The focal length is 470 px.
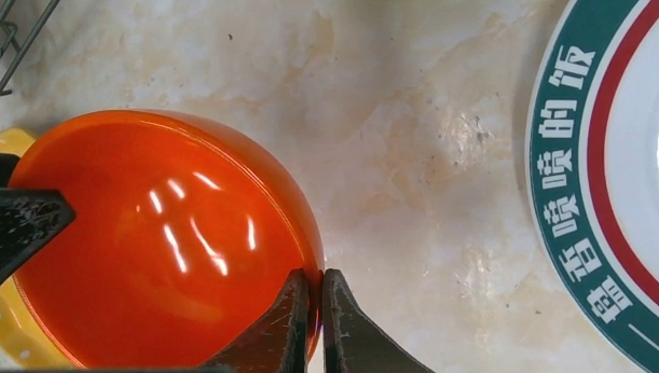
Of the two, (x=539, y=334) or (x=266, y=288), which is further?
(x=539, y=334)

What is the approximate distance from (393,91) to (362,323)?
139mm

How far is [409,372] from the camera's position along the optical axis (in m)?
0.073

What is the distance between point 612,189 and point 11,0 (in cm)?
29.2

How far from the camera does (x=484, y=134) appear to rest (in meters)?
0.199

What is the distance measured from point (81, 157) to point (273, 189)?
2.87 inches

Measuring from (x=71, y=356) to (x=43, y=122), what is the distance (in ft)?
0.729

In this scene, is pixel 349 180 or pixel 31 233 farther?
pixel 349 180

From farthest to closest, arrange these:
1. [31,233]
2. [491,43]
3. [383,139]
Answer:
[383,139] > [491,43] > [31,233]

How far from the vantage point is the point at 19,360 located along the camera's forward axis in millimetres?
359

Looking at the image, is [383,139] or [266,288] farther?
[383,139]

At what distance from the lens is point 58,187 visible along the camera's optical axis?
0.160m

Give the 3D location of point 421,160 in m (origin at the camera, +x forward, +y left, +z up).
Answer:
(0.213, -0.042, 0.012)

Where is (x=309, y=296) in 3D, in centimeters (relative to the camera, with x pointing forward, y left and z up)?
(11.4, 0.5, -2.7)

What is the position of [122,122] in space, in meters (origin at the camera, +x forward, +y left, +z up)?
(0.133, 0.059, 0.018)

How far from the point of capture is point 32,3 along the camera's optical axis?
1.019 feet

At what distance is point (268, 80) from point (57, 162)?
0.383 ft

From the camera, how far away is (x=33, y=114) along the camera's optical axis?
33.2 centimetres

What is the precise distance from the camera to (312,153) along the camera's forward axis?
0.780 feet

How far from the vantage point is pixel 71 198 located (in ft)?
0.547

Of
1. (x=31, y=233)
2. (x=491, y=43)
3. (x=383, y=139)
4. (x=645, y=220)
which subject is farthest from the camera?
(x=383, y=139)

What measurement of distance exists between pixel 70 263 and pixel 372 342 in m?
0.136

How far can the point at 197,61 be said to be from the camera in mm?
260
